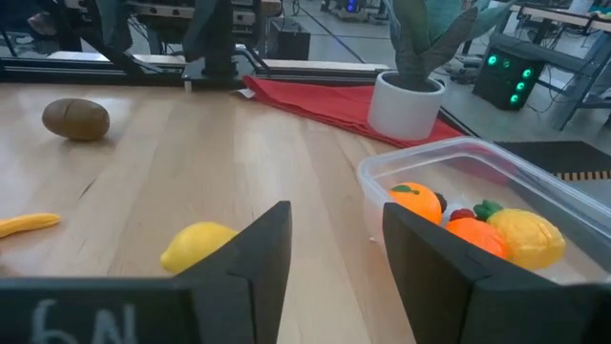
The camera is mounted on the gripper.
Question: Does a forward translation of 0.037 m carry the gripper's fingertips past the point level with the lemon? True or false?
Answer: false

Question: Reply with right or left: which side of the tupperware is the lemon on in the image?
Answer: left

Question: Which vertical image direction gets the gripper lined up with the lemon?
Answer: down

